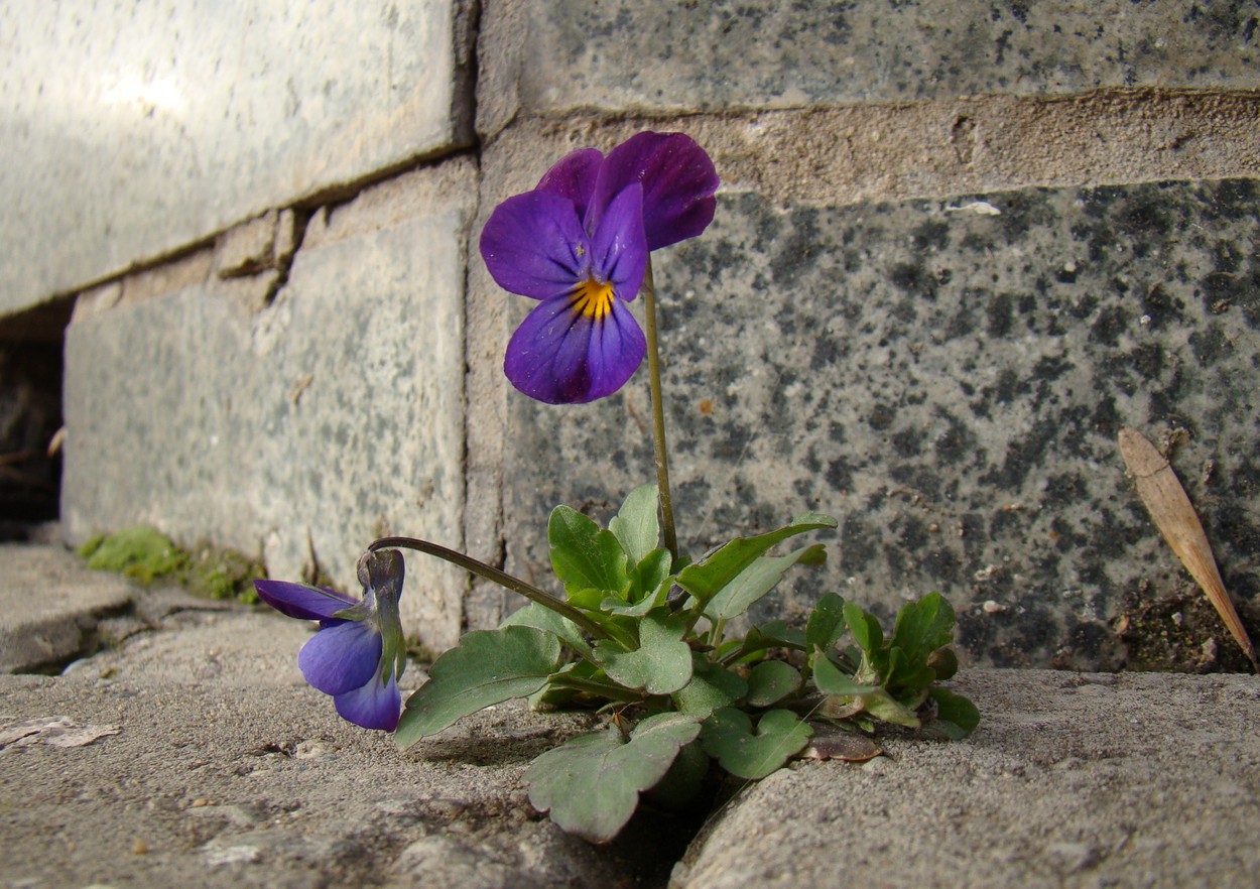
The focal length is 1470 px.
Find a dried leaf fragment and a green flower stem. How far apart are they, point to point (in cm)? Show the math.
Dried leaf fragment: pixel (841, 746), depth ≈ 20.0 cm
Green flower stem: pixel (658, 413), depth ≈ 21.4 cm
Offset across the image ≈ 5.2 cm
Depth offset = 21.4 − 20.0 = 1.4 cm
Straight-line distance = √(offset across the image² + depth offset²) = √(5.2² + 1.4²) = 5.4 cm
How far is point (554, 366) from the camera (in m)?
0.210
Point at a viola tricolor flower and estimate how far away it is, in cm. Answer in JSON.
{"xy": [593, 258], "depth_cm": 20.9}
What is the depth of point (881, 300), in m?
0.250
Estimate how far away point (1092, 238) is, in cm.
24.5
